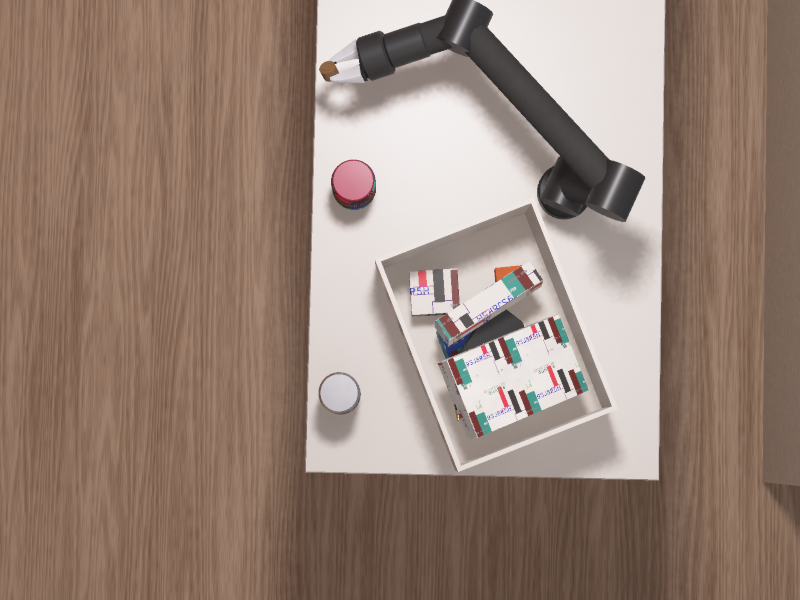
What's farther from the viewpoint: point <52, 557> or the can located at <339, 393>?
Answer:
The farther one is point <52, 557>.
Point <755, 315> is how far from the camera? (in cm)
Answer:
It's 436 cm away.
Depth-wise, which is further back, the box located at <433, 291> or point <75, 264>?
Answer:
I'd go with point <75, 264>.
